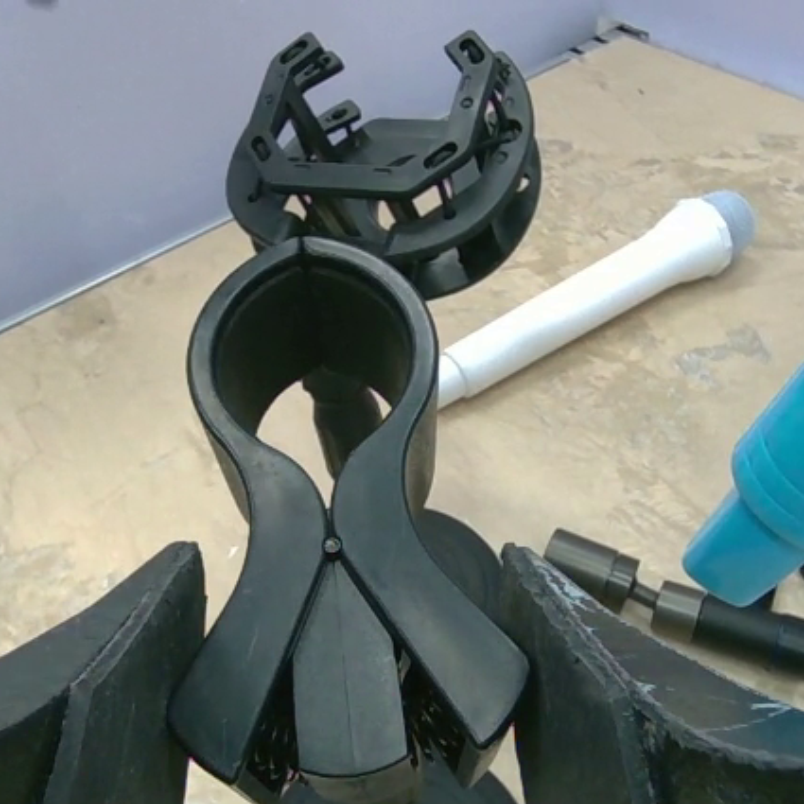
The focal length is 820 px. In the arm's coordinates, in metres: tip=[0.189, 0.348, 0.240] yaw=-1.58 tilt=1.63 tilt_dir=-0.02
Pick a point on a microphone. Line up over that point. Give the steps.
Microphone: pixel (699, 237)
Where the gripper would land: (350, 610)
Gap right in the picture ≈ 0.183 m
Gap up in the picture ≈ 0.360 m
Picture right, in the arm's axes = (cos(yaw), sin(yaw)) = (cos(-1.58), sin(-1.58)) = (-0.009, -1.000)
Picture up, in the arm's axes = (-sin(yaw), cos(yaw)) = (1.000, -0.009)
Move = gap right × picture right + gap up × picture up = 0.183 × (-0.009, -1.000) + 0.360 × (1.000, -0.009) = (0.358, -0.186) m
Goal = tip + move = (0.189, 0.348) + (0.358, -0.186) = (0.547, 0.162) m
Length of the move = √(0.358² + (-0.186)²) = 0.403 m
Lined up to begin with (within 0.02 m)? 0.403 ≥ 0.02, so no
